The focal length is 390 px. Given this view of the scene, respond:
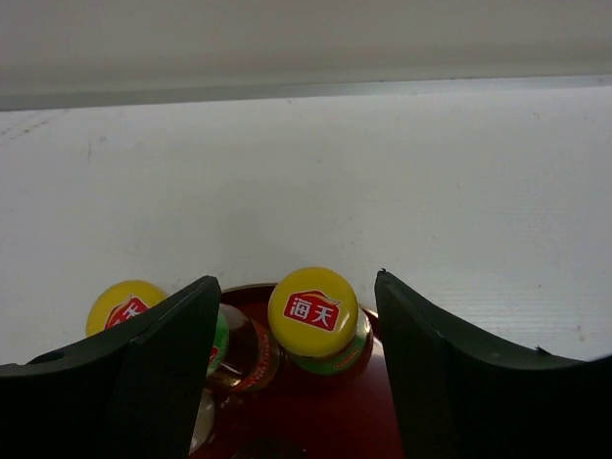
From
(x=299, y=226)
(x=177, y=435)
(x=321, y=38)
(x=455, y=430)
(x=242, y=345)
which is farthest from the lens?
(x=321, y=38)

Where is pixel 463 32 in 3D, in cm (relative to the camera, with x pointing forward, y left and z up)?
(36.5, -15.1, 18.8)

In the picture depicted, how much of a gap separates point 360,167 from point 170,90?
25.3 cm

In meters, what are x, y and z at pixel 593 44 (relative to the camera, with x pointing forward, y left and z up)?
(0.366, -0.277, 0.178)

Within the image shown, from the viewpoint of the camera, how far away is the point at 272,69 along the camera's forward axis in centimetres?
43.8

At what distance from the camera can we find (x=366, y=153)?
383 millimetres

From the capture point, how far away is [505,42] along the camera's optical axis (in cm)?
37.2

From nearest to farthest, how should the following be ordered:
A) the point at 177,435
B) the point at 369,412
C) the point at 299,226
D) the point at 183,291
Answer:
the point at 177,435 < the point at 183,291 < the point at 369,412 < the point at 299,226

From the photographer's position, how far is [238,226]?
369mm

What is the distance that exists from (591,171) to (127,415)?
0.414 m

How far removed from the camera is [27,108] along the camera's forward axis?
47.4cm

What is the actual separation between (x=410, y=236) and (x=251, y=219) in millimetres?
149

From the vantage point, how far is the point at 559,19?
34.4cm

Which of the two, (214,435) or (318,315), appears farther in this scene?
(214,435)

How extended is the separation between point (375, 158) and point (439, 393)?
0.323 meters

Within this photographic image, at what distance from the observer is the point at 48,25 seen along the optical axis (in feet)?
1.298

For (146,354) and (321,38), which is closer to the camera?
(146,354)

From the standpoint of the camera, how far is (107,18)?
38.0cm

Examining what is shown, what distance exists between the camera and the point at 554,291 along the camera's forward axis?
12.29 inches

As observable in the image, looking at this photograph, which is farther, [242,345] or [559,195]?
[559,195]

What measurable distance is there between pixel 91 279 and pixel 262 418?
0.687 ft

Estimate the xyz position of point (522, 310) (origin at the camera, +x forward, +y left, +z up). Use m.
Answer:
(0.309, -0.177, -0.066)

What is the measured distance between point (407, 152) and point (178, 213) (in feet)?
0.768
